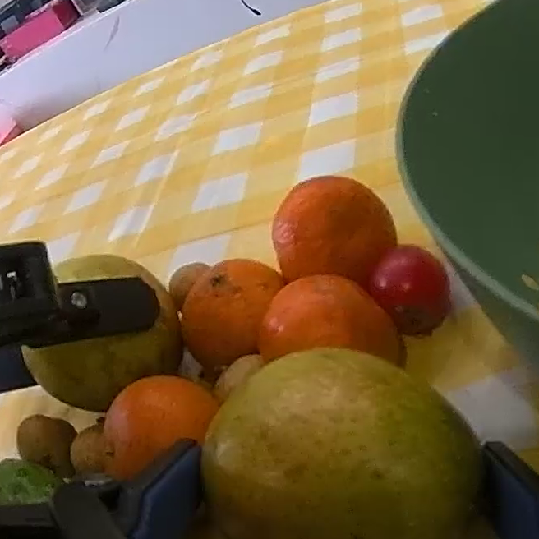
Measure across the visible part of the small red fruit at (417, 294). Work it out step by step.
True size ≈ 3.0 cm
Edge pixels: (386, 255), (441, 324)
Size in pixels = √((441 − 386)² + (324 − 255)²) = 88 px
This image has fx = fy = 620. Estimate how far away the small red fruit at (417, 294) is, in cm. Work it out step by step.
Depth = focal length × true size ÷ size in pixels = 620 × 3.0 ÷ 88 = 21.1 cm
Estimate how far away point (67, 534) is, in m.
0.077
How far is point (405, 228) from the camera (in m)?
0.256
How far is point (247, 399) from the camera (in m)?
0.125
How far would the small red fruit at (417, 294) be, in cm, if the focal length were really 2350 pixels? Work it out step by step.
Depth = focal length × true size ÷ size in pixels = 2350 × 3.0 ÷ 88 = 80.1 cm
